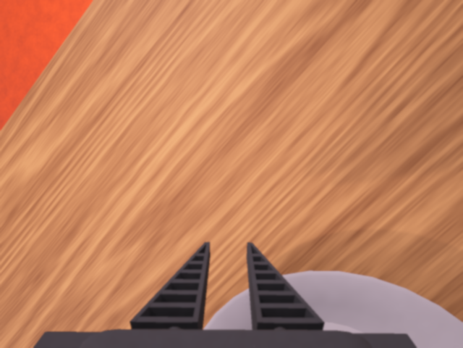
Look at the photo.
Could you work out how far sideways the hand must move to line up with the spot at pixel (102, 248)? Report lengths in cm. left 11.5 cm
Calculate the end-effector-frame translation, excluding approach, that aligns the gripper with the spot at pixel (289, 2). Report lengths in cm. right 4.6 cm, up 14.6 cm
How much left-right adjustment before the fingers are lined up with the spot at pixel (108, 295)? Report lengths in cm. left 10.9 cm
Depth to the spot at pixel (289, 2), please. Report lengths in cm. 16.8 cm
